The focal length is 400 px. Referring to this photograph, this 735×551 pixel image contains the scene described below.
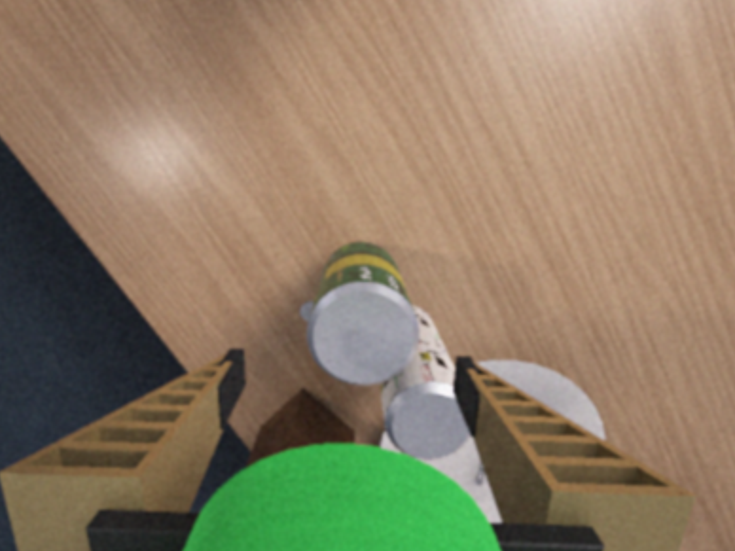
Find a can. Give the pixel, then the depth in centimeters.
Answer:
(425, 400), 23.0 centimeters

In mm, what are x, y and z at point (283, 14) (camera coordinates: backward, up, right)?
(-288, 192, -63)

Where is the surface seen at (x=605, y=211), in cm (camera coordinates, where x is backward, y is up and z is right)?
(-33.9, 5.4, 19.5)

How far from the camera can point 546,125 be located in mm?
318

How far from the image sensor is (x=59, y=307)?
0.641m

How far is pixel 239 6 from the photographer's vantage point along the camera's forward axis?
0.938ft

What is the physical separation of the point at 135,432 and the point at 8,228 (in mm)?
743

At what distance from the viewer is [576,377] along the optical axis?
38.3 centimetres

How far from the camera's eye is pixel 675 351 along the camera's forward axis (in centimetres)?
37.8

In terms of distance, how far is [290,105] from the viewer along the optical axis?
0.306m

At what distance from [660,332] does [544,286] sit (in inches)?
4.60

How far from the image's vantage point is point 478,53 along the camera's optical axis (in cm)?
30.1

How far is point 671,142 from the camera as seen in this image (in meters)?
0.325
